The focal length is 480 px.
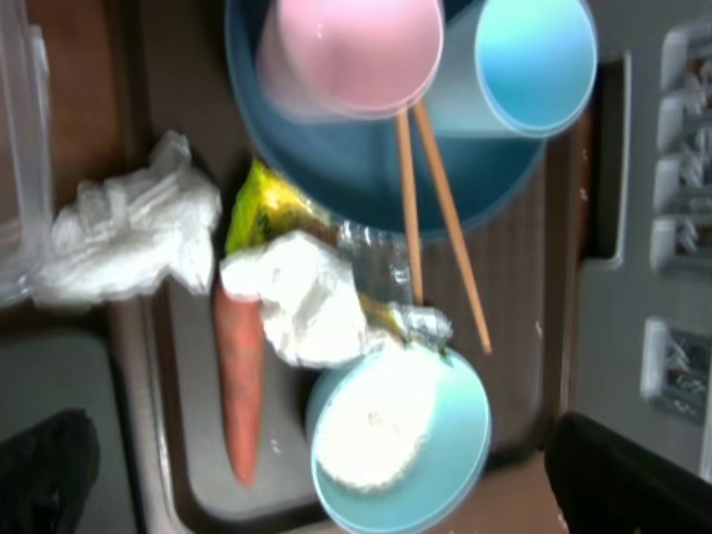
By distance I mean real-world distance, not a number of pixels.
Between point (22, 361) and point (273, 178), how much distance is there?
165mm

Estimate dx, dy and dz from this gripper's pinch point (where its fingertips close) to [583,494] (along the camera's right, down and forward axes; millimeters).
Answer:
(48, 6, -8)

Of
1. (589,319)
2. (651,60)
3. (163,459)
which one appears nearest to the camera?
(163,459)

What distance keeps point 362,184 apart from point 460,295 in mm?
110

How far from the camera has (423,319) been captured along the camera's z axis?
0.834ft

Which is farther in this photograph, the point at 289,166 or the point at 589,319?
the point at 589,319

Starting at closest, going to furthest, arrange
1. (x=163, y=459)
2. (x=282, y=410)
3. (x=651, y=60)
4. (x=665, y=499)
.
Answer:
(x=665, y=499) < (x=163, y=459) < (x=282, y=410) < (x=651, y=60)

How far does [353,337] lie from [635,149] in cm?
24.0

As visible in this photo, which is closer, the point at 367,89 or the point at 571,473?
the point at 571,473

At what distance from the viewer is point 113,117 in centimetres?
24.3

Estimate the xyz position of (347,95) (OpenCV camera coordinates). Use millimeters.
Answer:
(-4, -73, 205)

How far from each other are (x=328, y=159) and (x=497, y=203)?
0.103 meters

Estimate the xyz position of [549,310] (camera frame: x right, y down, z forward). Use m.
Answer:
(0.147, 0.034, 0.379)

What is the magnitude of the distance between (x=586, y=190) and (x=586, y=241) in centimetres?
3.9

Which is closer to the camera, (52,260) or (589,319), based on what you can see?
(52,260)

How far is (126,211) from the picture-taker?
218 mm

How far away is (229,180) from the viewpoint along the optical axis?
0.889ft

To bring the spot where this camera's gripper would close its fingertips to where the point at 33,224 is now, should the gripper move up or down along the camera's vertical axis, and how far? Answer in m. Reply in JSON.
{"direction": "up", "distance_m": 0.048}

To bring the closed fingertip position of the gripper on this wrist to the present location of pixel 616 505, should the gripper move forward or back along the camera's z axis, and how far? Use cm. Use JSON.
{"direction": "back", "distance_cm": 1.7}

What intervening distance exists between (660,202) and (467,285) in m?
0.162

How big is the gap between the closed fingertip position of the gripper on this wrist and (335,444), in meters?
0.227

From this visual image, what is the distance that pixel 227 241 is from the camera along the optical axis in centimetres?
24.8

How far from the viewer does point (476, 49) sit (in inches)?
8.94

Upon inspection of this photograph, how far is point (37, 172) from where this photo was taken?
0.501ft

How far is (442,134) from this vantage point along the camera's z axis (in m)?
0.299

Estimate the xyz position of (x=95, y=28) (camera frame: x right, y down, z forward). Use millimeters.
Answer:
(-133, -121, 234)

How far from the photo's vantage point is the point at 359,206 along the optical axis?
0.916 feet
